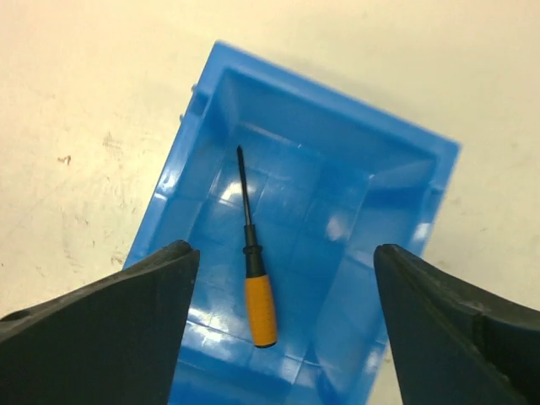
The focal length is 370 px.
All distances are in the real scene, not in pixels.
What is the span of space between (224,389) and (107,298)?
246 millimetres

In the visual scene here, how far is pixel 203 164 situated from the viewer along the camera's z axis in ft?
0.822

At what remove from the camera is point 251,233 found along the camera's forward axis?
30.3 centimetres

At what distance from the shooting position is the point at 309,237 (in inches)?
12.25

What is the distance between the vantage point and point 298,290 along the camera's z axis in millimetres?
311

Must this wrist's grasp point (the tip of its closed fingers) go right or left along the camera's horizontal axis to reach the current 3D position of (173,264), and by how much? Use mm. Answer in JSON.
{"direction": "left", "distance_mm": 37}

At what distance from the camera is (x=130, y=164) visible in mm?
307

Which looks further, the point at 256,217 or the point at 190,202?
the point at 256,217

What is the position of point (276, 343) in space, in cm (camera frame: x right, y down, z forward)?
(0.6, 11.9, 30.9)

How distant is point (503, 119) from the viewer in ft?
1.051

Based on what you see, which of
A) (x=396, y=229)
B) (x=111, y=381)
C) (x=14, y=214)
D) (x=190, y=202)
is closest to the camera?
(x=111, y=381)

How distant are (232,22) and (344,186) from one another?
0.554 feet

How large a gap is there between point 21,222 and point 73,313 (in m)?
0.277

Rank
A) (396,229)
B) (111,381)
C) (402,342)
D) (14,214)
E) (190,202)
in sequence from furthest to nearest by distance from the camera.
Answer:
1. (14,214)
2. (190,202)
3. (396,229)
4. (402,342)
5. (111,381)

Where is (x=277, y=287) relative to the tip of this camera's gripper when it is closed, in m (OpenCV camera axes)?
(0.001, 0.054, 0.161)

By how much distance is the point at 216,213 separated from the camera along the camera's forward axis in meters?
0.308

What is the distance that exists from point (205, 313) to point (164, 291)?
20.5 cm

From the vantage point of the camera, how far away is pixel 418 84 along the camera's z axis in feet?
1.042

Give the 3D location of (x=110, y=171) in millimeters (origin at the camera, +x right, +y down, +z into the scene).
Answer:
(-130, -25, 306)

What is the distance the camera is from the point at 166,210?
20.2 cm

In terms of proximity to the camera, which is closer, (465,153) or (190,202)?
(190,202)

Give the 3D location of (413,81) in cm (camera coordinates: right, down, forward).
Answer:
(12.8, -10.8, 31.8)

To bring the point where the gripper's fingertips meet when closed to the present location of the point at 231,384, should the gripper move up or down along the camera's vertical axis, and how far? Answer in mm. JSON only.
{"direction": "down", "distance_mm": 132}

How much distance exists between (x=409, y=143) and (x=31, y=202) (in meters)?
0.291

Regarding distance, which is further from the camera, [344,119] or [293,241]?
[293,241]

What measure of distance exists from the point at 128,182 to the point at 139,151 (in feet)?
0.089

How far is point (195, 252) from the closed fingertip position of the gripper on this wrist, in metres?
0.036
